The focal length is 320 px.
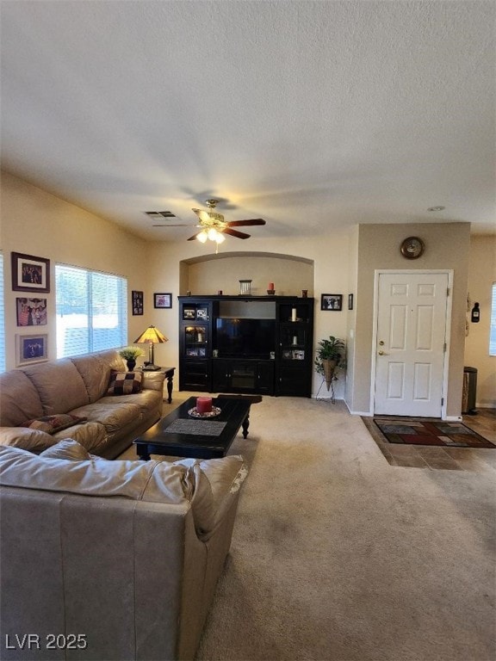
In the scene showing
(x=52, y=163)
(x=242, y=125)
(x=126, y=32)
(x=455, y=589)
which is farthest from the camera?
(x=52, y=163)

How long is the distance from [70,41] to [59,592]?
7.72 ft

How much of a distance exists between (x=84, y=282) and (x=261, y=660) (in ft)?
13.7

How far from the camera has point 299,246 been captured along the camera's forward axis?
5.50 meters

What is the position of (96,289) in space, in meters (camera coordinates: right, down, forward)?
(-2.15, -0.58, 4.49)

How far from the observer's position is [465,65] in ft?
5.31

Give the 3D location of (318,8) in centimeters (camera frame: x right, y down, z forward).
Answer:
(29, -135, 132)

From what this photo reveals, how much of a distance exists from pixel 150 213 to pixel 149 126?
6.90ft

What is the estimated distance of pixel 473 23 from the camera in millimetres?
1390

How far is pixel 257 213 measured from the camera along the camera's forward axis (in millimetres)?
4121

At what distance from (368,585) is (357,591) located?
0.28ft

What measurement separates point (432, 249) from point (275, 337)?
2703 mm

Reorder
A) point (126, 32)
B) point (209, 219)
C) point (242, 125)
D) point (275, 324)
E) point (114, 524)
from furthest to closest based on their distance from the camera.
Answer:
point (275, 324) → point (209, 219) → point (242, 125) → point (126, 32) → point (114, 524)

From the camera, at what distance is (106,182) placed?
10.3 feet

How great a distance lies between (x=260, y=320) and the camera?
5.64 m

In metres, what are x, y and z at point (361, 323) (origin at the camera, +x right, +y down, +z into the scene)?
(1.64, -0.11, 4.57)

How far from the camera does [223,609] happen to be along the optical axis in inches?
62.3

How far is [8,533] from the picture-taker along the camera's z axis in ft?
3.64

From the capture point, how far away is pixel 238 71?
166 centimetres

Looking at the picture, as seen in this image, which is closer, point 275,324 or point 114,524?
point 114,524

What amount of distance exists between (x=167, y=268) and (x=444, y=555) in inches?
212

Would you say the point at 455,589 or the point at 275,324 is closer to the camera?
the point at 455,589

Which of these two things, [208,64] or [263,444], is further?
[263,444]
